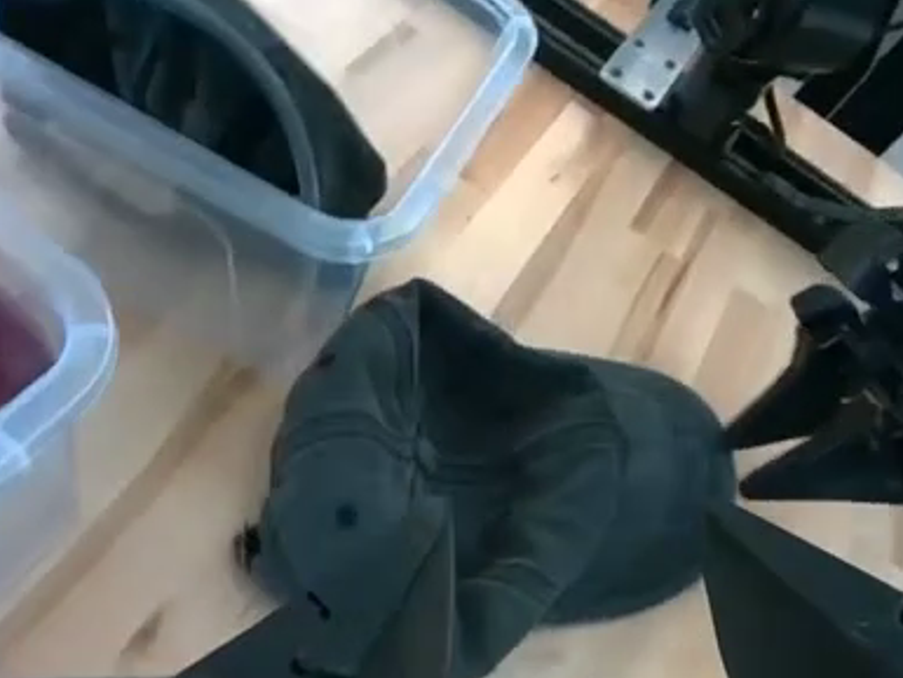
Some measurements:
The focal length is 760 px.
> Is the target, the cap @ (470, 475), left or right of where the fingers are?
left
> Estimate the distance from the camera to the cap @ (470, 475). In millimeters, please.
396
